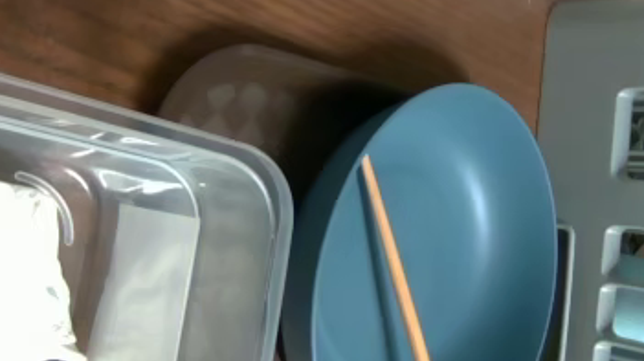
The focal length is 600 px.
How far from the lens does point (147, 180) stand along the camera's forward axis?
192 mm

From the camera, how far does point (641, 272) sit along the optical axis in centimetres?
38.5

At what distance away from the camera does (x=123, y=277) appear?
209 millimetres

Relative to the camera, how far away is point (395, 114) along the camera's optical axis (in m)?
0.251

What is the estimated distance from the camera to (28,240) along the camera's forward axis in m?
0.193

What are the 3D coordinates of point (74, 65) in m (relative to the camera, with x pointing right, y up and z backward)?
(-0.089, 0.042, -0.219)

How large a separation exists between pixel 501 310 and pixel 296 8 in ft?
0.726

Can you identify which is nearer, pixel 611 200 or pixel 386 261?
pixel 386 261

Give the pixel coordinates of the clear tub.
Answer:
(189, 270)

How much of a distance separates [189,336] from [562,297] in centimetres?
31.9

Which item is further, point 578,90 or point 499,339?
point 578,90

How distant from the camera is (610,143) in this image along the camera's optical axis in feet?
1.319

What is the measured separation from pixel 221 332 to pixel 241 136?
108mm

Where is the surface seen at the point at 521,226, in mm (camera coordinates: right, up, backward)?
(125, -29, -364)

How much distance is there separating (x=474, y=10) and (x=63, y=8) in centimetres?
25.9

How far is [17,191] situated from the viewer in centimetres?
18.8

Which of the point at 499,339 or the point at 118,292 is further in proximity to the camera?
the point at 499,339

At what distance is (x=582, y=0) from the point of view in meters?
0.488
